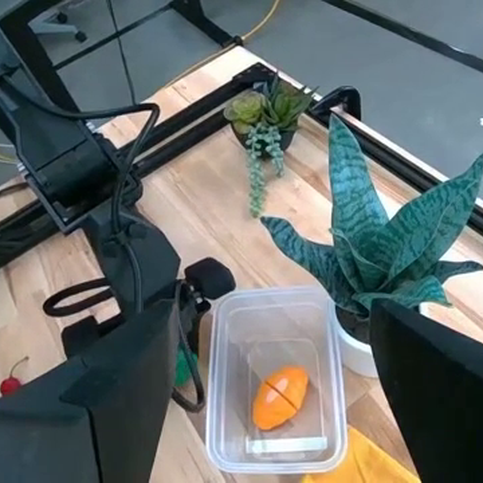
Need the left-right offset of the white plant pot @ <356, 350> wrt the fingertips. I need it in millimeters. right 103
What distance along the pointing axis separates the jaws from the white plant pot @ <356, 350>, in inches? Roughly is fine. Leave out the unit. 10
